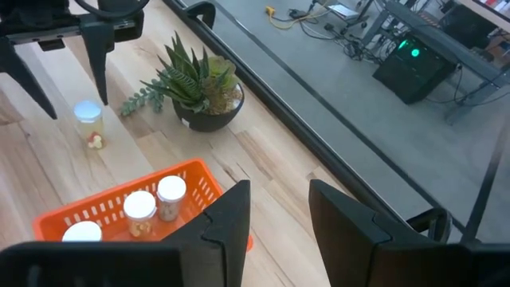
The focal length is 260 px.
**Looking at the picture, what's the actual width of the pill bottle @ (170, 192)?**
0.022 meters

**So how far away from us is the potted green plant @ (199, 82) in this picture?**
0.307 meters

**From this vantage point, how far off is the dark pot @ (202, 123)?**
0.349 meters

